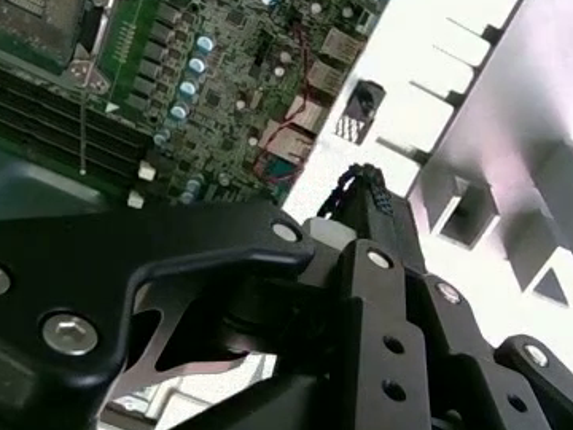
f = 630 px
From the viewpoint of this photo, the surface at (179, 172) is 375 millimetres away.
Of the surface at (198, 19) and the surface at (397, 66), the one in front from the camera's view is the surface at (397, 66).
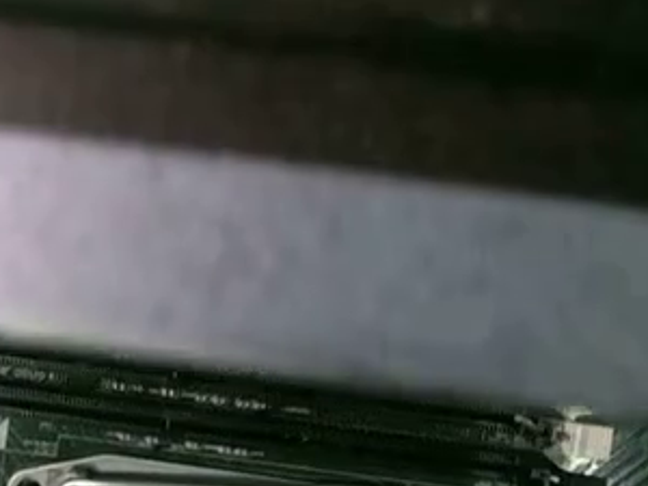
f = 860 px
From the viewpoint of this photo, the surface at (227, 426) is 175 millimetres away.
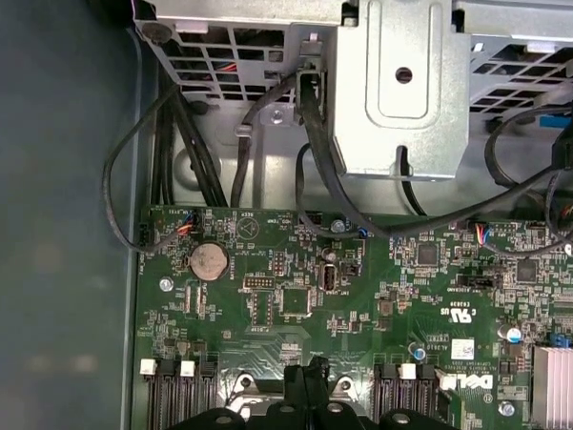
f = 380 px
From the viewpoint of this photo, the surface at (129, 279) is 203 millimetres away.
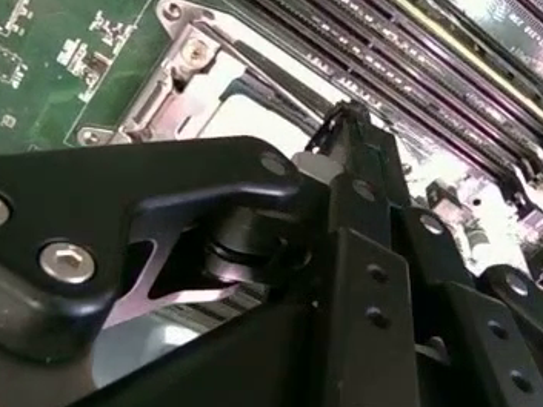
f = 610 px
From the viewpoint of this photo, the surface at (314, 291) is 96 millimetres away.
